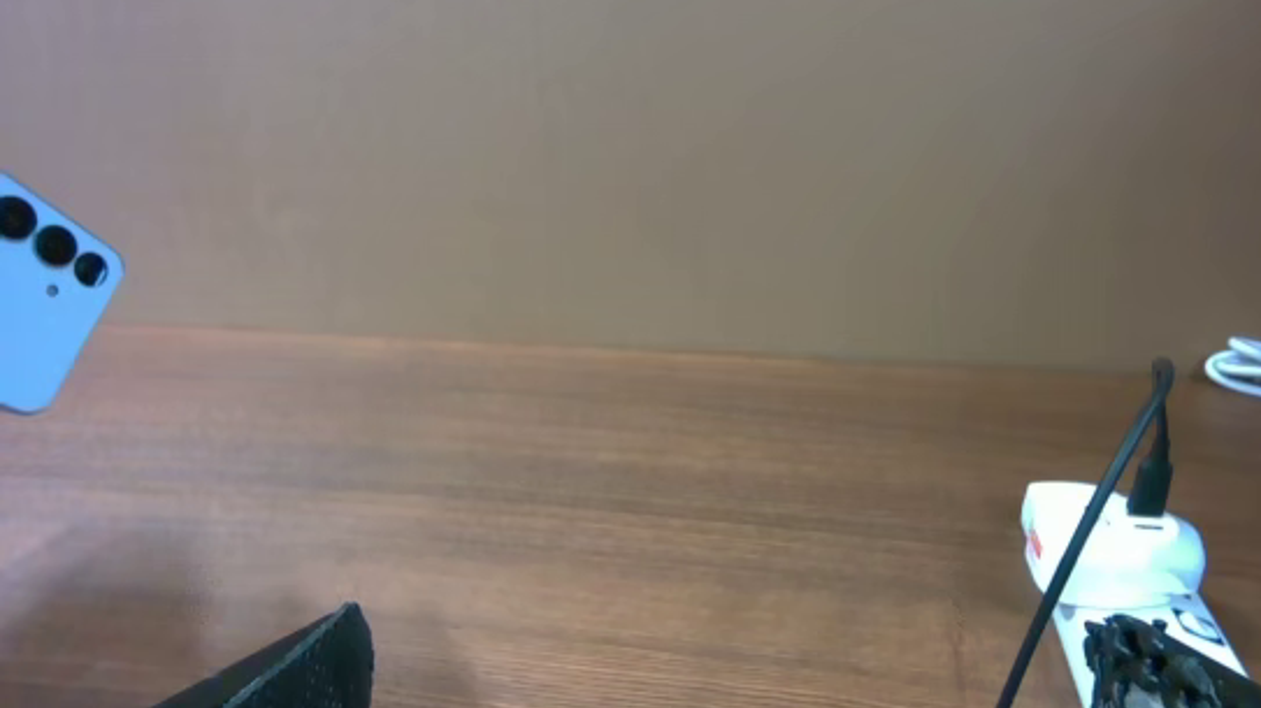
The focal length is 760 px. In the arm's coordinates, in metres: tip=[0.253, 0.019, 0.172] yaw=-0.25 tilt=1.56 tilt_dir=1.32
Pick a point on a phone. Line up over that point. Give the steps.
Phone: pixel (59, 265)
Going straight down, the gripper lands: below the picture
Error right in the picture ≈ -0.245 m
Error up in the picture ≈ 0.186 m
Picture right, in the arm's axes = (cos(yaw), sin(yaw)) = (cos(-0.25), sin(-0.25)) = (0.969, -0.247)
Picture up, in the arm's axes = (-sin(yaw), cos(yaw)) = (0.247, 0.969)
Move = error right × picture right + error up × picture up = -0.245 × (0.969, -0.247) + 0.186 × (0.247, 0.969) = (-0.191, 0.241) m
New position = tip + move = (0.253, 0.019) + (-0.191, 0.241) = (0.062, 0.260) m
Distance to move = √((-0.191)² + 0.241²) = 0.308 m
Already lined up (within 0.02 m)? 0.308 ≥ 0.02, so no
